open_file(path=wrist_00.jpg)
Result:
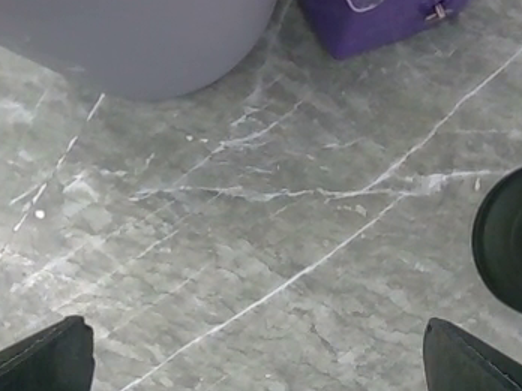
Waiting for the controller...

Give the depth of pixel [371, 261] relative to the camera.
41.7 centimeters
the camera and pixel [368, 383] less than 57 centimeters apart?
yes
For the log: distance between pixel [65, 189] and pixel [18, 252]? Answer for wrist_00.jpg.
5.7 centimeters
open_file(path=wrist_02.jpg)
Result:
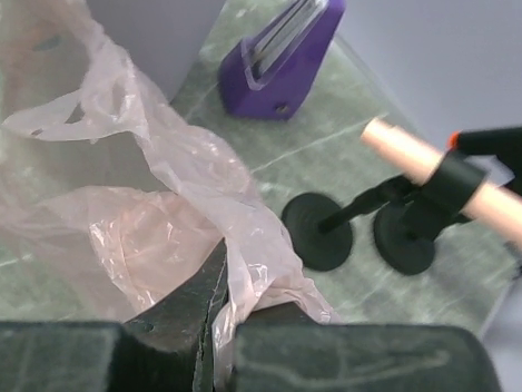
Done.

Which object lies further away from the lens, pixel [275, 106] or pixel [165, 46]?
pixel [275, 106]
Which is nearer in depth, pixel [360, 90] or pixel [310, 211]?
pixel [310, 211]
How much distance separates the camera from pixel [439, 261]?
66.6 centimeters
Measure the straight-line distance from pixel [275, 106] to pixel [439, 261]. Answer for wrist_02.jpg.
34.0 centimeters
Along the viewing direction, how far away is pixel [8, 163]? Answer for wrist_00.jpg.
43.4 centimeters
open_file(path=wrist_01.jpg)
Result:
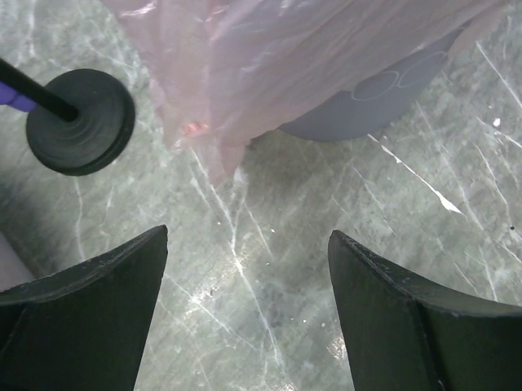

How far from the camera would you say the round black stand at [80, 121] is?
31.5 centimeters
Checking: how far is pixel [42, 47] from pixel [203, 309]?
35.0 centimeters
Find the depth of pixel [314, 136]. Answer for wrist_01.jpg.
28.4 centimeters
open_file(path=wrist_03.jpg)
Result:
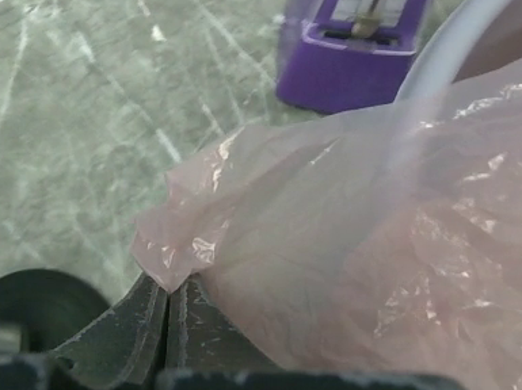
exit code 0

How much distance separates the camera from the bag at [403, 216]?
13.4 centimeters
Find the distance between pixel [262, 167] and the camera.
13.2 centimeters
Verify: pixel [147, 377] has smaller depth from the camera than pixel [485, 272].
yes
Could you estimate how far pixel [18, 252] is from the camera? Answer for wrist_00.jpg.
43.0 centimeters
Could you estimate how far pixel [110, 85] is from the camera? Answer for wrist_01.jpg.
32.6 centimeters
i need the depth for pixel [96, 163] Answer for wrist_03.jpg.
38.8 centimeters
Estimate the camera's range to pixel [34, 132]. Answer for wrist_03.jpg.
38.9 centimeters
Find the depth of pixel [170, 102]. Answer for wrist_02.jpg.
58.7 centimeters
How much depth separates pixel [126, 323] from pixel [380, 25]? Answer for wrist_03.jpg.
27.0 centimeters
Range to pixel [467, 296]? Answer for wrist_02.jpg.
66.3 centimeters
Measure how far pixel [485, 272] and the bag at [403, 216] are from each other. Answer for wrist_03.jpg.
2.3 centimeters
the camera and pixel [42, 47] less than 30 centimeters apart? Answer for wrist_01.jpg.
no
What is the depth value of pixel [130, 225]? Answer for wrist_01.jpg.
30.6 centimeters
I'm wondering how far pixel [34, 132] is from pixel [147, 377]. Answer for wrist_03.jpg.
36.5 centimeters
